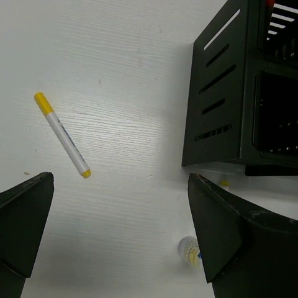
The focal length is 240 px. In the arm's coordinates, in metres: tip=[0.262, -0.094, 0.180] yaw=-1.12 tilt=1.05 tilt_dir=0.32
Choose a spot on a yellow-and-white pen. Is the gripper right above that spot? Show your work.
Yellow-and-white pen: pixel (62, 135)
Where the gripper would land: (95, 184)
Offset right in the picture ≈ -0.044 m
Offset up in the picture ≈ 0.061 m
Picture right, in the arm's axes = (cos(yaw), sin(yaw)) = (cos(-1.12), sin(-1.12)) = (0.436, -0.900)
Picture up, in the arm's axes = (-sin(yaw), cos(yaw)) = (0.900, 0.436)
Move = offset right × picture right + offset up × picture up = -0.044 × (0.436, -0.900) + 0.061 × (0.900, 0.436) = (0.036, 0.066) m
Target = tip + move = (0.262, -0.094) + (0.036, 0.066) = (0.298, -0.028) m
Distance to move = √(0.036² + 0.066²) = 0.075 m
Lined up (within 0.02 m)? 0.075 ≥ 0.02, so no
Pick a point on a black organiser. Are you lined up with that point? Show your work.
Black organiser: pixel (226, 93)
Where the gripper would land: (95, 184)
Offset right in the picture ≈ 0.122 m
Offset up in the picture ≈ 0.091 m
Picture right, in the arm's axes = (cos(yaw), sin(yaw)) = (cos(-1.12), sin(-1.12)) = (0.436, -0.900)
Picture up, in the arm's axes = (-sin(yaw), cos(yaw)) = (0.900, 0.436)
Move = offset right × picture right + offset up × picture up = 0.122 × (0.436, -0.900) + 0.091 × (0.900, 0.436) = (0.135, -0.070) m
Target = tip + move = (0.262, -0.094) + (0.135, -0.070) = (0.397, -0.164) m
Distance to move = √(0.135² + (-0.070)²) = 0.152 m
Lined up (within 0.02 m)? 0.152 ≥ 0.02, so no
